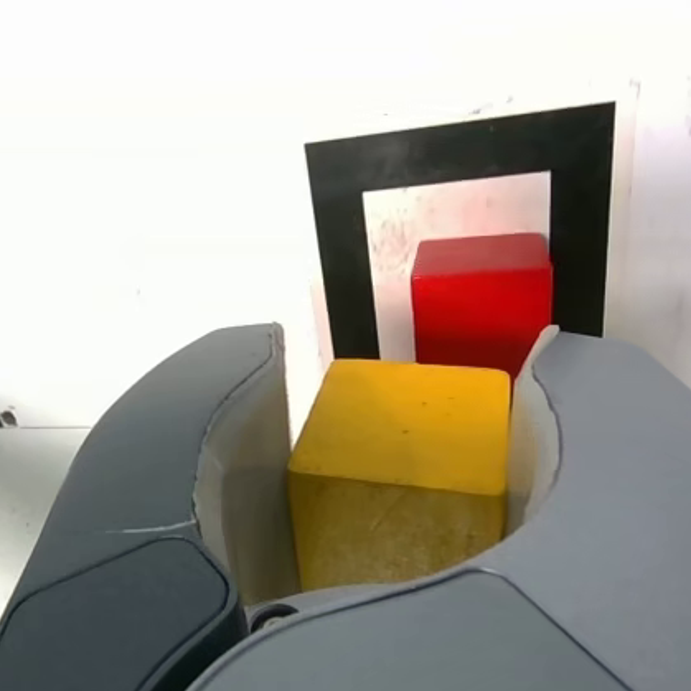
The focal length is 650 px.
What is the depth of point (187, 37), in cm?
21.3
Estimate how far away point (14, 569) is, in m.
0.363
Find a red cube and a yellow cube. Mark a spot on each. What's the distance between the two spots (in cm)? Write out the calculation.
Red cube: at (480, 291), depth ≈ 19.0 cm
Yellow cube: at (396, 465), depth ≈ 11.8 cm
Gap in the image plane ≈ 5.6 cm
Depth gap = 19.0 - 11.8 = 7.2 cm
Straight-line distance = √(gap in the image plane² + depth gap²) = √(5.6² + 7.2²) = 9.1 cm
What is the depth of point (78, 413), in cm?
29.8
